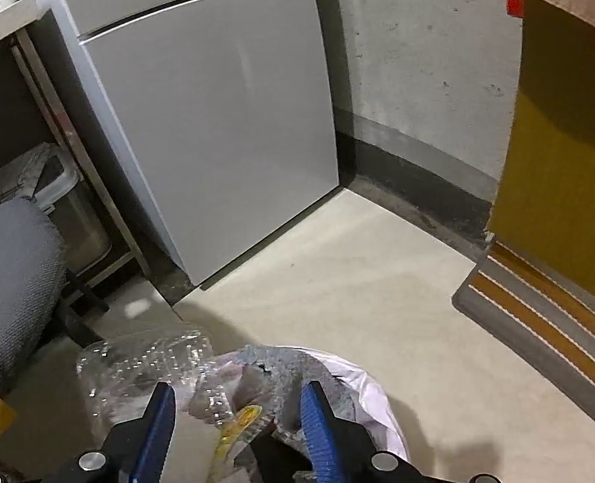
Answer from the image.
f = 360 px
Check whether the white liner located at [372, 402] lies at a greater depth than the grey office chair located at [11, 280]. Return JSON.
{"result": true}
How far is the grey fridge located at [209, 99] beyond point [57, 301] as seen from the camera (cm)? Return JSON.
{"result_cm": 36.6}
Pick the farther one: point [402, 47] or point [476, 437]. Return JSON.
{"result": "point [402, 47]"}
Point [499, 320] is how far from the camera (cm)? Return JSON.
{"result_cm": 69.1}
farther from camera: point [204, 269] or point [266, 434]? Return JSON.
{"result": "point [204, 269]"}
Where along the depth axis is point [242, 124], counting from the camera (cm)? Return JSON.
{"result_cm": 69.9}
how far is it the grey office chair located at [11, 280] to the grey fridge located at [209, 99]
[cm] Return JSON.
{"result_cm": 48.5}
